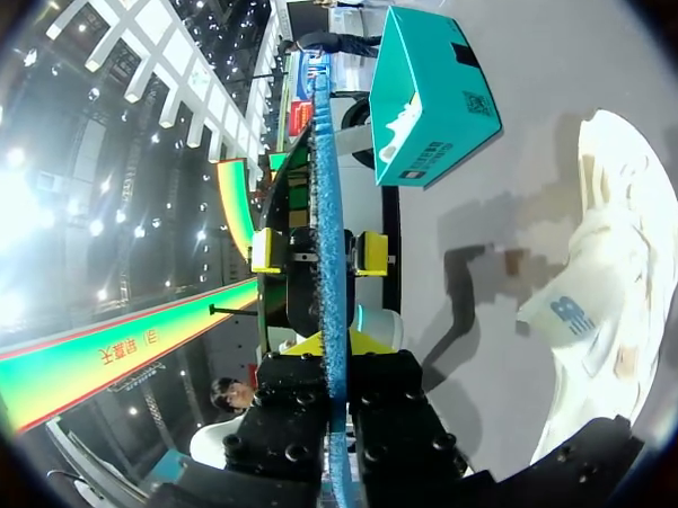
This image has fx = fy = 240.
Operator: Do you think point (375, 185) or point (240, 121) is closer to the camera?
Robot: Point (375, 185).
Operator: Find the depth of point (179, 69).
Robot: 12.4 ft.
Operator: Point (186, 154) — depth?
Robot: 16.9 ft.
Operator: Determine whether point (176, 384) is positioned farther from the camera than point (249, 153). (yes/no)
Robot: No.
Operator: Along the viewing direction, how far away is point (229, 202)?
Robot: 20.6 ft.
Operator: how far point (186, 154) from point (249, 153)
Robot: 7.1 ft.
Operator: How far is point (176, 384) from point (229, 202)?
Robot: 17.8 ft.
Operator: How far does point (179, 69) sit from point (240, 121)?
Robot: 9.7 ft.
